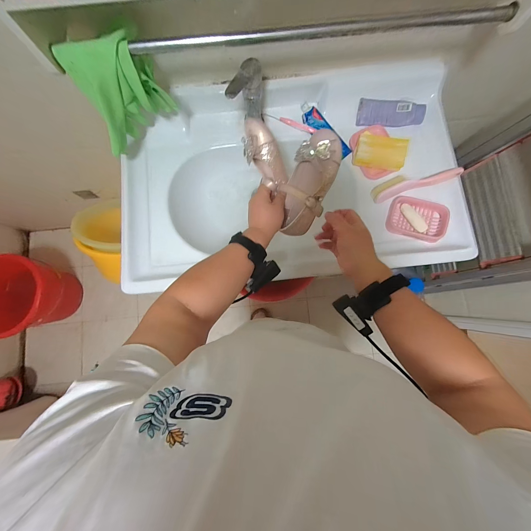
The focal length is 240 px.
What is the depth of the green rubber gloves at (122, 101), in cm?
47.1
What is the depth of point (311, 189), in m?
0.434
